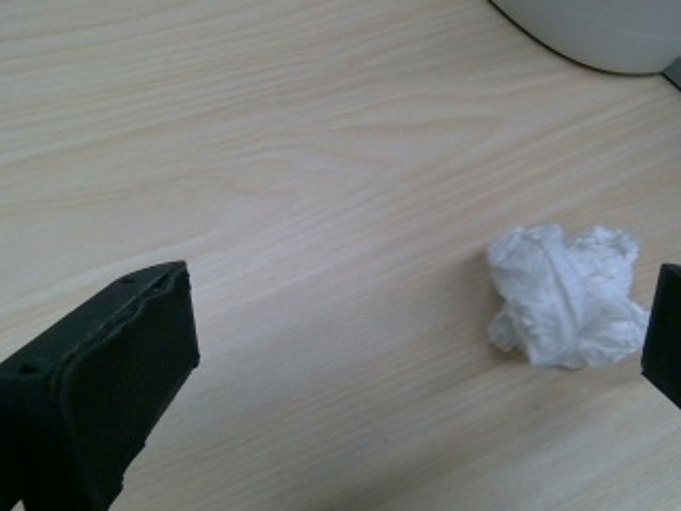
Operator: Could you estimate how far the crumpled white paper ball at pixel (565, 292) is from the camera in inches? Leave out the unit.
Robot: 4.4
Operator: What is the depth value of the spot at (556, 241) in inches? Leave out the unit.
Robot: 4.9
Operator: What's the range from the camera to the spot at (211, 171) in inches? Leave out the unit.
Robot: 7.3
Operator: What's the camera depth reading for the spot at (64, 279) in inches? Leave out the unit.
Robot: 6.4
